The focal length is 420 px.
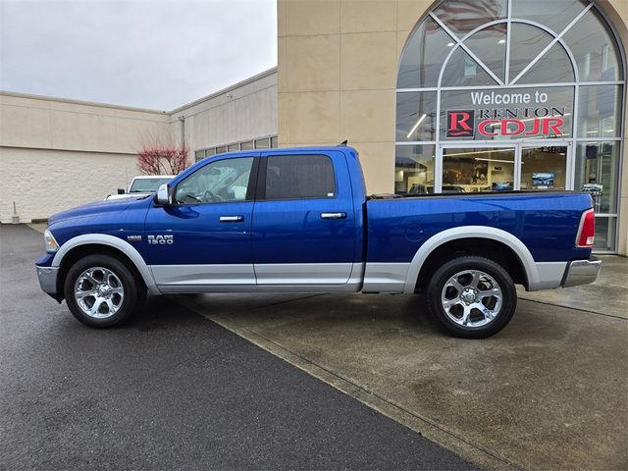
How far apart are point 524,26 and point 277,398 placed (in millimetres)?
9875

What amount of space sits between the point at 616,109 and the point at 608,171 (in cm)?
135

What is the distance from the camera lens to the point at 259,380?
11.6 ft

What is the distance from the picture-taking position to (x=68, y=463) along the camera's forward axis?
8.26 ft

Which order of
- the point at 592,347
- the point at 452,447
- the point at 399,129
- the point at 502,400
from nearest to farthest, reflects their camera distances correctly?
the point at 452,447
the point at 502,400
the point at 592,347
the point at 399,129

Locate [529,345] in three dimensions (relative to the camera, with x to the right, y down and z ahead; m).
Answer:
(2.14, 1.10, 4.22)

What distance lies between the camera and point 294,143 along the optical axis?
10078mm

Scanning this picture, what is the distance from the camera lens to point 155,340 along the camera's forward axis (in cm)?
452

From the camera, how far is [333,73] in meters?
9.75

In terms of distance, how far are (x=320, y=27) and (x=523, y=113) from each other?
16.3ft

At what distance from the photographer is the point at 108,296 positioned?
4820 mm

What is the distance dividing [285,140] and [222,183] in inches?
220

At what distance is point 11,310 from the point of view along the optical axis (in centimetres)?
574

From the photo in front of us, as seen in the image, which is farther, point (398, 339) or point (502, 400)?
point (398, 339)

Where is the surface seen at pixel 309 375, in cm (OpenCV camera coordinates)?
(-4, 119, 362)

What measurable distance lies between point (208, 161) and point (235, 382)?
245 centimetres

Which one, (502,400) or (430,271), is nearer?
(502,400)

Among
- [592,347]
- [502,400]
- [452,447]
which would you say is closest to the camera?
[452,447]

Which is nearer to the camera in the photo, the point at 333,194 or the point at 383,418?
the point at 383,418

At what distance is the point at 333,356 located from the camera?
4.01 metres

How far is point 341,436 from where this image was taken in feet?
9.05

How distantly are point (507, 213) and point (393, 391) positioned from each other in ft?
6.98

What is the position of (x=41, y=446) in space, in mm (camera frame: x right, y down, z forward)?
(-1716, 1333, 2674)
